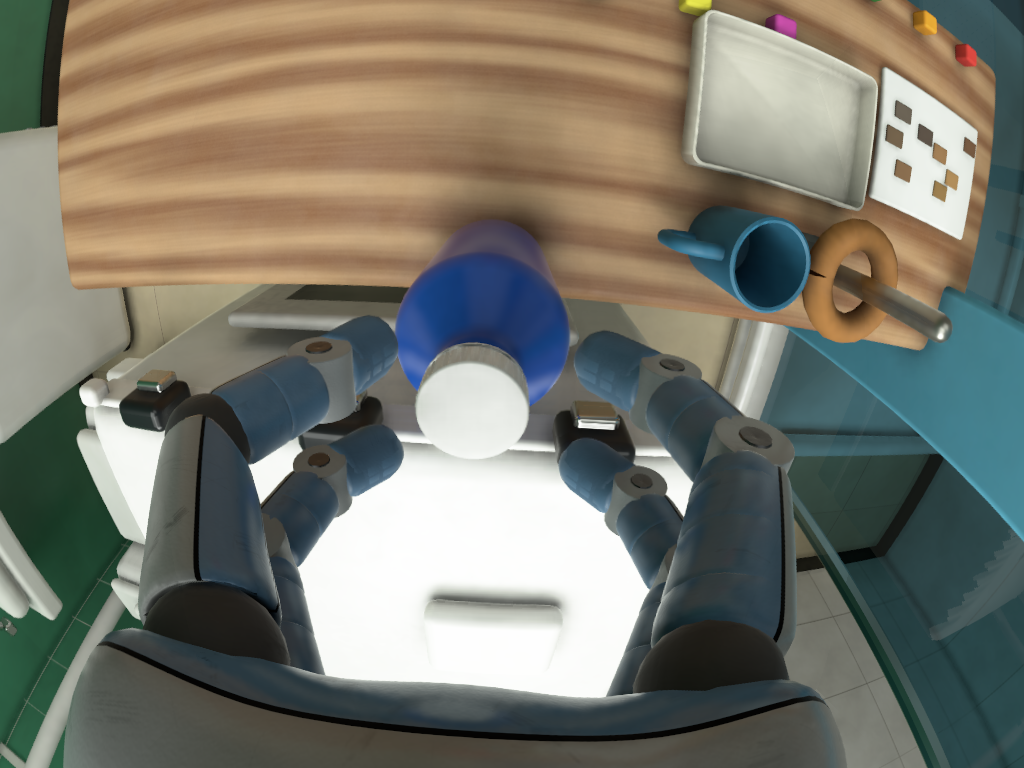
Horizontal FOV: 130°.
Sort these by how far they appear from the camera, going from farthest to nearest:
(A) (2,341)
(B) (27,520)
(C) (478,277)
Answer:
1. (B) (27,520)
2. (A) (2,341)
3. (C) (478,277)

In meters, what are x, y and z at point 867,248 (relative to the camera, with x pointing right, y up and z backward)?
(0.277, 0.106, -0.265)

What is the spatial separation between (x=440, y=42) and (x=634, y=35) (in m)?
0.15

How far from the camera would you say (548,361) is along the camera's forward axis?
8.34 inches

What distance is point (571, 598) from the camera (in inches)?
17.56

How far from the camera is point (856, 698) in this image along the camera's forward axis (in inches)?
40.81

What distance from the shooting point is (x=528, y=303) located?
200mm

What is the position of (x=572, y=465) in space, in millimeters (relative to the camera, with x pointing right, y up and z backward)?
(19, -25, -136)

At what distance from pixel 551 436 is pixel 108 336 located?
1492 mm

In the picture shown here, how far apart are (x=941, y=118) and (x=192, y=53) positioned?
0.73 m

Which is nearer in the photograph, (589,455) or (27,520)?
(589,455)

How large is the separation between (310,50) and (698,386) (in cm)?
37.6

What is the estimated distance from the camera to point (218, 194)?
1.037 ft

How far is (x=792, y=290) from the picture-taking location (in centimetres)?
27.6

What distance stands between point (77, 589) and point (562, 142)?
2.17 m

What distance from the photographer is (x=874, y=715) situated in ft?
3.11

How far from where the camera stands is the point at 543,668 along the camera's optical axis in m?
0.46

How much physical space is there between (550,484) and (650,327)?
93.7 centimetres

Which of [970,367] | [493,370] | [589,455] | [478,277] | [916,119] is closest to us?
[589,455]

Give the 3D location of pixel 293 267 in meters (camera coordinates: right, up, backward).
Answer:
(-0.189, 0.101, -0.351)

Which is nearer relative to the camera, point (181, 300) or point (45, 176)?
point (45, 176)

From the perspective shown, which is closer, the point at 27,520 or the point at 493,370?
the point at 493,370

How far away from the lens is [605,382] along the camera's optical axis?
0.12 m
